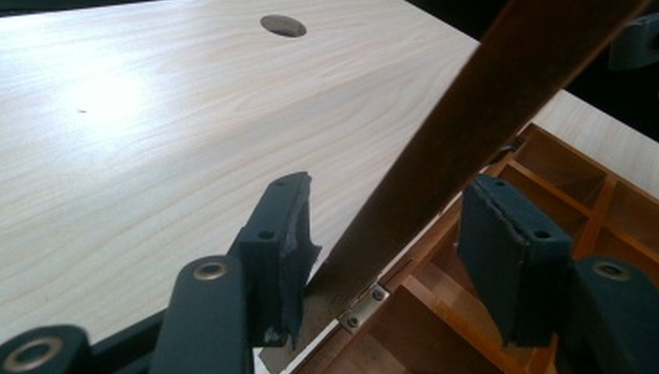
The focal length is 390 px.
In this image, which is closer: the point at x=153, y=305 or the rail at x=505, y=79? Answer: The rail at x=505, y=79 is nearer.
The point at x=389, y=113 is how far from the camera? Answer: I'd estimate 34.6 centimetres.
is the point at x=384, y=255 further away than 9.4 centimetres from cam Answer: No.
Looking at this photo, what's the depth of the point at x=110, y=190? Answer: Roughly 22.3 centimetres.
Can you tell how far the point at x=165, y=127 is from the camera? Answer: I'd say 26.8 centimetres.
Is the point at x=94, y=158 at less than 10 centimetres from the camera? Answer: No.
